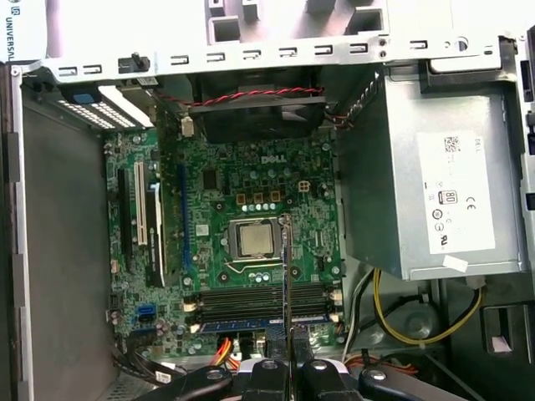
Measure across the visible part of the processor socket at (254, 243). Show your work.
Real size ≈ 4.3 cm
Edge pixels: (253, 218), (255, 260)
Size in the image = √((255 − 253)² + (260 − 218)²) = 42 px
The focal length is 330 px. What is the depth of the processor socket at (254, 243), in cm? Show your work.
Depth = focal length × real size / size in the image = 330 × 4.3 / 42 = 33.8 cm
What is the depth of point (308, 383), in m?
0.102
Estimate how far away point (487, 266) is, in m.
0.210
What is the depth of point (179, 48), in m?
0.200
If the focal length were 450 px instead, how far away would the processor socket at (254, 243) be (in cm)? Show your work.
Depth = focal length × real size / size in the image = 450 × 4.3 / 42 = 46.1 cm
